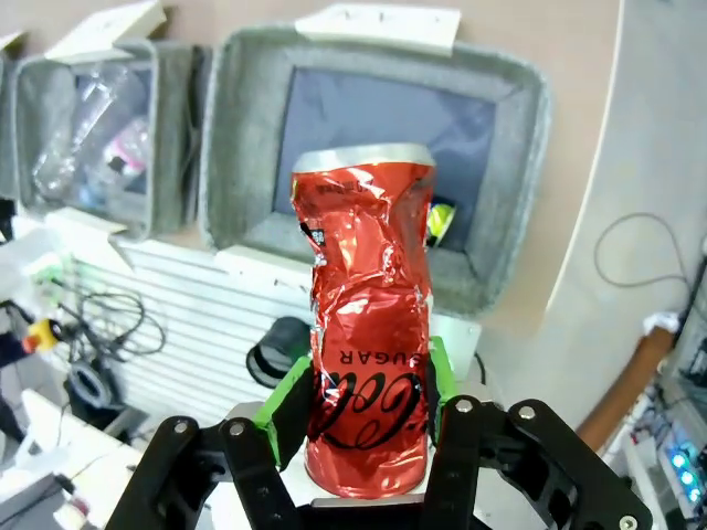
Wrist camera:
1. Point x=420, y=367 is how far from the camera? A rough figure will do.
Approx. 13 cm
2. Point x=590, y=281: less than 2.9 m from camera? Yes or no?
Yes
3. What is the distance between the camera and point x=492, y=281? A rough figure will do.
Approx. 35 cm
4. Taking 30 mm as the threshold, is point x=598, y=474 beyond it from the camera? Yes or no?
Yes
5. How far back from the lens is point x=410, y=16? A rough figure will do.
Approx. 30 cm
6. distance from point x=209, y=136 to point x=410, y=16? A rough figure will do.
Approx. 21 cm
